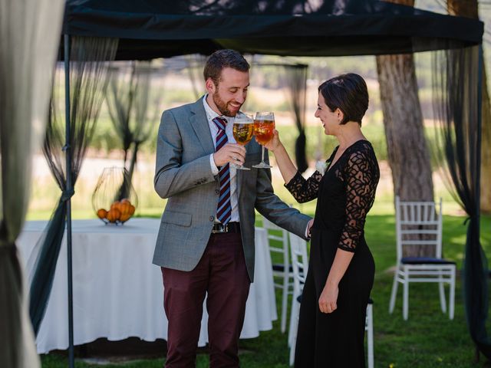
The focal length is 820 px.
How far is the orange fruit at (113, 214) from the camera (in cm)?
578.1
